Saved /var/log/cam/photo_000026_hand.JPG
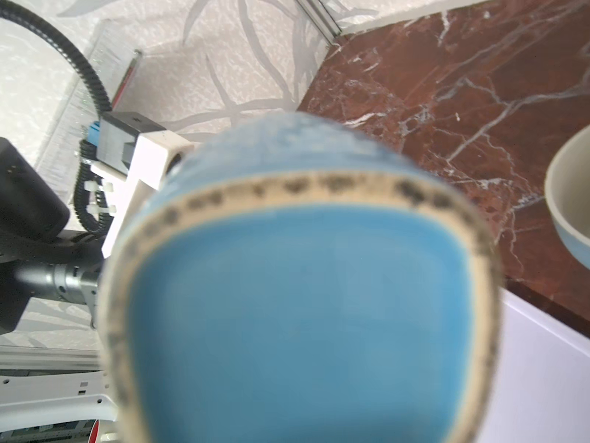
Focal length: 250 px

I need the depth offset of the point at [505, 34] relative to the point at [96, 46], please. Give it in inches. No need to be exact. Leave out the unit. -5
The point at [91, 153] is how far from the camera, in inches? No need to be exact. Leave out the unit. 6
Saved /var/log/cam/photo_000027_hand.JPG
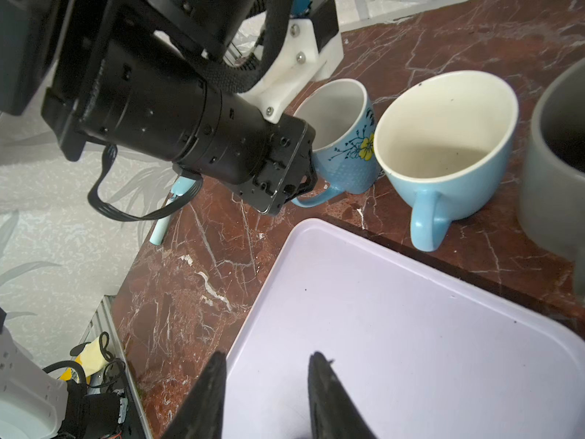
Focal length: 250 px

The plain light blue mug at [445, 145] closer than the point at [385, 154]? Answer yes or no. no
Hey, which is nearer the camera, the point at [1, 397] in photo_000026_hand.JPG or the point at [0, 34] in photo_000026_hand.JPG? point at [1, 397] in photo_000026_hand.JPG
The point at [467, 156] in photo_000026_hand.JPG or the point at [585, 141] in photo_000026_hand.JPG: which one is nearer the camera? point at [585, 141] in photo_000026_hand.JPG
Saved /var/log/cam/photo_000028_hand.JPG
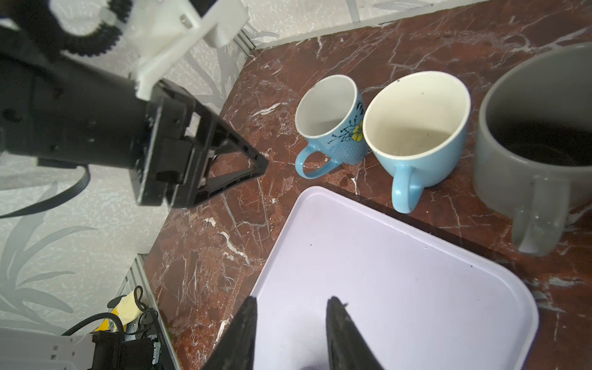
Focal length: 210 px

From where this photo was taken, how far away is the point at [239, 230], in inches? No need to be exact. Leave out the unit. 17
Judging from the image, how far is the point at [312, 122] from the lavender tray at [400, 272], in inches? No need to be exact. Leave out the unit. 8
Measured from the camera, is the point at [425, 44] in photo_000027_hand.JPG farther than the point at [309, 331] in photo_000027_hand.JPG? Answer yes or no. yes
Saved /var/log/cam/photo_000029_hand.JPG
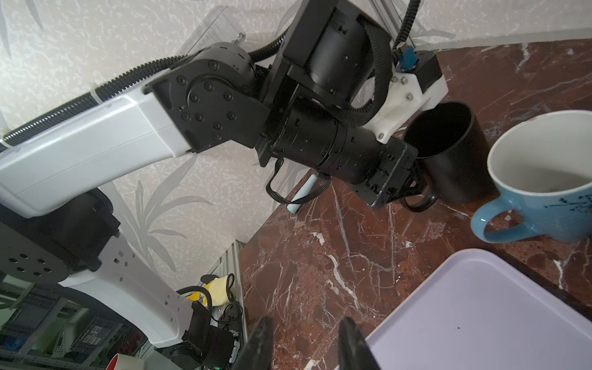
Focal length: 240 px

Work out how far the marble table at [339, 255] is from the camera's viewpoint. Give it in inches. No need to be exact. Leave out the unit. 17
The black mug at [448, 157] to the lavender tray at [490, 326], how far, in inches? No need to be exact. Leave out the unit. 7
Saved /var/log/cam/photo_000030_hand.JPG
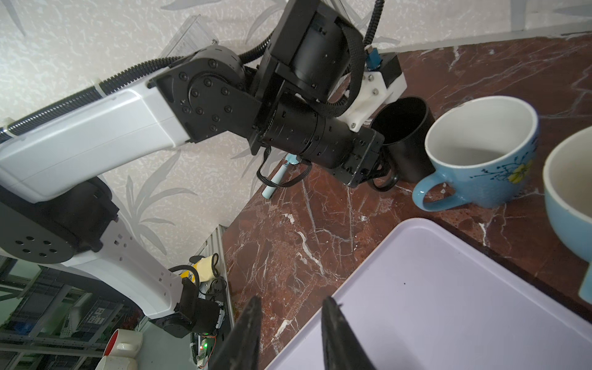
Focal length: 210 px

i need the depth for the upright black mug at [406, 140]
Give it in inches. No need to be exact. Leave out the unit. 11
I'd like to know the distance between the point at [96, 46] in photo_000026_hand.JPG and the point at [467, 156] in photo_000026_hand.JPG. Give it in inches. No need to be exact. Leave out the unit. 24
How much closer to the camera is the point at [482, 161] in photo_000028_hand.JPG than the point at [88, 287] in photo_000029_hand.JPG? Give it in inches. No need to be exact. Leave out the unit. 5
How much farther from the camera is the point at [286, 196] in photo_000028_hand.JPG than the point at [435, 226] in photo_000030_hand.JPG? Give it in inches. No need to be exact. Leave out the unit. 4
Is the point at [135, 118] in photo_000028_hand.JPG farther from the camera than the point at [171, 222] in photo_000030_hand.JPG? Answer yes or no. no
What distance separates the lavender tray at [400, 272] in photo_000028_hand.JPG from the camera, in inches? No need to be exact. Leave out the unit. 9
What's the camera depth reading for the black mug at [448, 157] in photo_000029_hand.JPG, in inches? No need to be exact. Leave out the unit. 11
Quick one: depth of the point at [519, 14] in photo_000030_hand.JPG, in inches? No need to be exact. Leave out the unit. 13
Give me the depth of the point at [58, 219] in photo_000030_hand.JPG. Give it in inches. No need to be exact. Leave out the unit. 9
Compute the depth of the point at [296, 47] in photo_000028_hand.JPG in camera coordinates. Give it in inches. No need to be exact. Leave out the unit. 20
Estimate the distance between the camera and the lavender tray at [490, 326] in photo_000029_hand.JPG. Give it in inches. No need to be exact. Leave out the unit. 9
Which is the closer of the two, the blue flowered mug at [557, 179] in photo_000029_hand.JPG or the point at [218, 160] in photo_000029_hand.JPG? blue flowered mug at [557, 179] in photo_000029_hand.JPG
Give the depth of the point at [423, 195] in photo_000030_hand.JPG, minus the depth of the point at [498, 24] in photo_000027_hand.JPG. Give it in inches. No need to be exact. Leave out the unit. -3
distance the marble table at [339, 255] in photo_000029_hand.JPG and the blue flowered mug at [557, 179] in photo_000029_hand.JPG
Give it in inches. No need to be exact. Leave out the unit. 12
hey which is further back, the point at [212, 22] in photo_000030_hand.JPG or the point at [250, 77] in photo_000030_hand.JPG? point at [212, 22] in photo_000030_hand.JPG
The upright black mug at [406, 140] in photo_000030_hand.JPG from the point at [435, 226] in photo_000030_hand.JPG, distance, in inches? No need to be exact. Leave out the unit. 4
